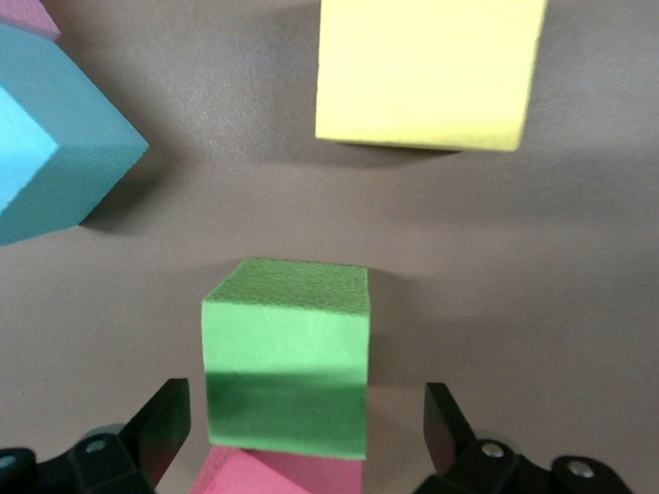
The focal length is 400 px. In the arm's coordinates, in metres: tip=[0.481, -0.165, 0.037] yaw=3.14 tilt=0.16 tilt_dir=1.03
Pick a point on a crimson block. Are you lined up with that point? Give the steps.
Crimson block: pixel (278, 475)
Going straight down, the gripper lands at: (307, 402)
Error right in the image ≈ -0.010 m
Error up in the image ≈ -0.024 m
Image right, in the arm's axes = (cos(yaw), sin(yaw)) = (cos(3.14), sin(3.14)) = (-1.000, 0.002)
Image up, in the arm's axes = (-sin(yaw), cos(yaw)) = (-0.002, -1.000)
Move = error right * image right + error up * image up = -0.010 * (-1.000, 0.002) + (-0.024) * (-0.002, -1.000) = (0.010, 0.024) m
New position = tip + move = (0.481, -0.165) + (0.010, 0.024) = (0.491, -0.141) m
Length of the move = sqrt(0.010^2 + 0.024^2) = 0.026 m
Lined up (within 0.02 m)? 0.026 >= 0.02, so no
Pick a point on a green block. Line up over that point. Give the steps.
Green block: pixel (286, 350)
Going straight down, the gripper lands at: (307, 402)
Error right in the image ≈ -0.003 m
Error up in the image ≈ 0.033 m
Image right, in the arm's axes = (cos(yaw), sin(yaw)) = (cos(3.14), sin(3.14)) = (-1.000, 0.002)
Image up, in the arm's axes = (-sin(yaw), cos(yaw)) = (-0.002, -1.000)
Move = error right * image right + error up * image up = -0.003 * (-1.000, 0.002) + 0.033 * (-0.002, -1.000) = (0.003, -0.033) m
New position = tip + move = (0.481, -0.165) + (0.003, -0.033) = (0.484, -0.198) m
Length of the move = sqrt(0.003^2 + (-0.033)^2) = 0.033 m
Lined up to begin with (within 0.02 m)? 0.033 >= 0.02, so no
